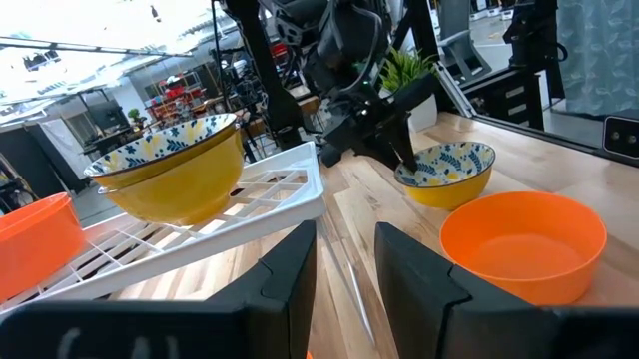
Prompt: Side of the patterned bowl at <127, 170> with respect to the end effector: left or right? Reply in plain English.
Response: With respect to the fingers, the patterned bowl at <127, 170> is located on the left.

Prompt: Quick check: fingertips to the patterned bowl at <127, 170>, along the approach axis, how far? Reply in plain English.
Response: Only counting the approach direction, the patterned bowl at <127, 170> is forward of the fingertip plane by 0.115 metres.

